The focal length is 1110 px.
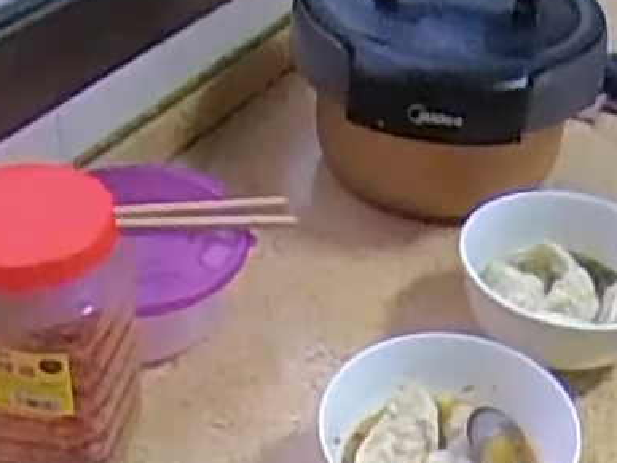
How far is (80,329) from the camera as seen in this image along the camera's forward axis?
66.3 centimetres

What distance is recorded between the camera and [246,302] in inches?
34.92

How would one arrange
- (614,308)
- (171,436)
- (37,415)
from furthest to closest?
(614,308) > (171,436) > (37,415)

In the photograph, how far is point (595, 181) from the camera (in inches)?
44.56

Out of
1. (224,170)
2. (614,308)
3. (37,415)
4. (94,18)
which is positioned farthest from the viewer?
(224,170)

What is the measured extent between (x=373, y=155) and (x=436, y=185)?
7.2cm

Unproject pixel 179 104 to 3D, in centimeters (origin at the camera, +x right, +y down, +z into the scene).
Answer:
(-11.9, -11.8, 106.0)

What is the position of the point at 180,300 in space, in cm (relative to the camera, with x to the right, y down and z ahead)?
(-8.6, 4.7, 77.5)

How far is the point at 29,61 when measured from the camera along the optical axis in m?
1.01

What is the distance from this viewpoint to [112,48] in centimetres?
99.9

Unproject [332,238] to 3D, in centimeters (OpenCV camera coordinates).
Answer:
(2.1, 0.6, 96.3)

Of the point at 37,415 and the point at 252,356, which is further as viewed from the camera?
the point at 252,356

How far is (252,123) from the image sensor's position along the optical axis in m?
1.09

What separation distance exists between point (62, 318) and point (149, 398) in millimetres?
155

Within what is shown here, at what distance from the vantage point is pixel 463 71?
2.758ft

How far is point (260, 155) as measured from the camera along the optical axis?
3.740 feet

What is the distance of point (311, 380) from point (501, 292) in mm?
151

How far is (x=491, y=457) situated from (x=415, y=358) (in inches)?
3.25

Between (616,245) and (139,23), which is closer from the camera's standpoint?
(616,245)

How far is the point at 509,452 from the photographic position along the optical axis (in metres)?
0.70

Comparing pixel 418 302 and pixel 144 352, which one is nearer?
pixel 144 352

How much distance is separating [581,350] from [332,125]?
0.27m

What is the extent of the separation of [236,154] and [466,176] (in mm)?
285
